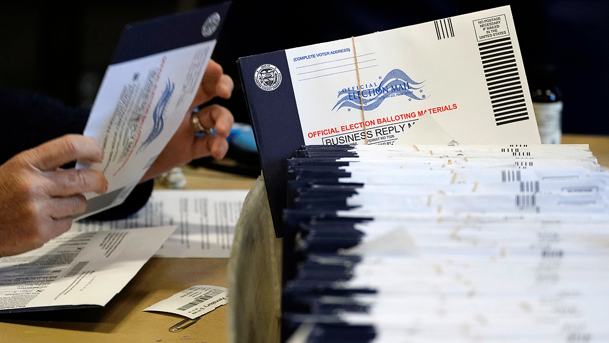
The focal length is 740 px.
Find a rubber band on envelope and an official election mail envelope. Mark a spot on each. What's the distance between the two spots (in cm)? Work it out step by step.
Rubber band on envelope: pixel (359, 91), depth: about 59.6 cm
Official election mail envelope: pixel (389, 89), depth: about 59.8 cm
Offset across the image: about 2.5 cm
Depth offset = 59.8 - 59.6 = 0.2 cm
Straight-line distance = sqrt(offset across the image^2 + depth offset^2) = sqrt(2.5^2 + 0.2^2) = 2.5 cm
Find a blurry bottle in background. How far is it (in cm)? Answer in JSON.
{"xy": [547, 104], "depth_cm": 92.9}
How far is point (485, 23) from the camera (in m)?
0.605
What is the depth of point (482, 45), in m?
0.603
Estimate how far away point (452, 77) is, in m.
0.605
